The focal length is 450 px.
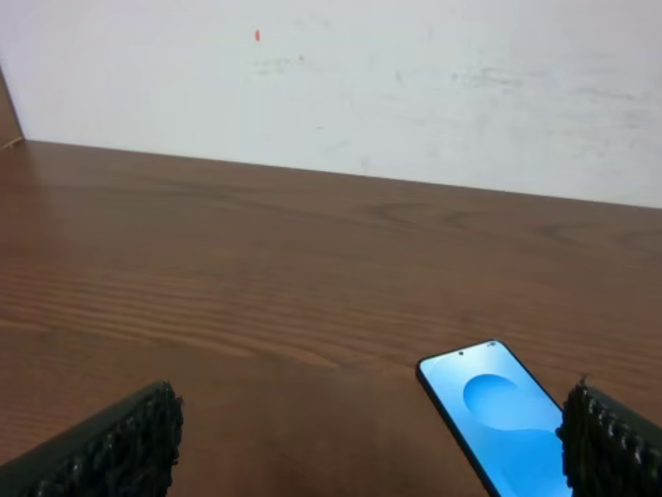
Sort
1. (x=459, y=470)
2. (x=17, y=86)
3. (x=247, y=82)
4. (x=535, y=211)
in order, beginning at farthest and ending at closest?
(x=17, y=86) > (x=247, y=82) > (x=535, y=211) > (x=459, y=470)

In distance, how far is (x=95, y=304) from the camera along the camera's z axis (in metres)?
0.38

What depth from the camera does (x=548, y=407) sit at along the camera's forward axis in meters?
0.28

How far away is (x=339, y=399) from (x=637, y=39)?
1.676ft

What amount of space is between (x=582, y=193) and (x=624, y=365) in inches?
12.57

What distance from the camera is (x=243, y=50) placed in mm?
562

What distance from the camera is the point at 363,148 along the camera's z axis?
0.60 m

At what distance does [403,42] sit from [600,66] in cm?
23.3

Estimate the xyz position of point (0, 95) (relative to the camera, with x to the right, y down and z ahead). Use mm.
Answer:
(-435, -202, 635)

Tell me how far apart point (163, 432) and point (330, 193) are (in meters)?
0.48

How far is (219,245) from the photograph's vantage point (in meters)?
0.46

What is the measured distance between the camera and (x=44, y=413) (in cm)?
28.8

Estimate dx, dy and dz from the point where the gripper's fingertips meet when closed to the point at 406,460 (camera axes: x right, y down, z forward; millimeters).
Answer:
(36, 91, 165)

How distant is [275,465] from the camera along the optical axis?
0.26 metres

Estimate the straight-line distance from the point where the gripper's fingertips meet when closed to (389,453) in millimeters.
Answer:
192

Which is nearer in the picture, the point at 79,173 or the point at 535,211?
the point at 535,211

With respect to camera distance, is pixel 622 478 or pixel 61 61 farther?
pixel 61 61

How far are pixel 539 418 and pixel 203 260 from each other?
0.31m

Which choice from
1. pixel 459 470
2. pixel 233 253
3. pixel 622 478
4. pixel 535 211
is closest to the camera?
pixel 622 478

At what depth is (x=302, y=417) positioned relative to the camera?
0.28 m

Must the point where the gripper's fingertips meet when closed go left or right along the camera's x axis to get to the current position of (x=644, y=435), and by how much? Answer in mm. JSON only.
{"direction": "right", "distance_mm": 41}

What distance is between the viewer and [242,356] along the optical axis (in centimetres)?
32.9

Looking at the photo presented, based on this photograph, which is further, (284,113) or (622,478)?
(284,113)

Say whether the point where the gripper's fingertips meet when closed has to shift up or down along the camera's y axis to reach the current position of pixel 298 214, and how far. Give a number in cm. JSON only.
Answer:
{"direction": "up", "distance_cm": 7.2}

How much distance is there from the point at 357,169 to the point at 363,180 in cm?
2.1

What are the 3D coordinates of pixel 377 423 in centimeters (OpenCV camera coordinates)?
(3.0, 11.0, 28.2)

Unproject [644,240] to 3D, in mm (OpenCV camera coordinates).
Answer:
(368, -9, 489)
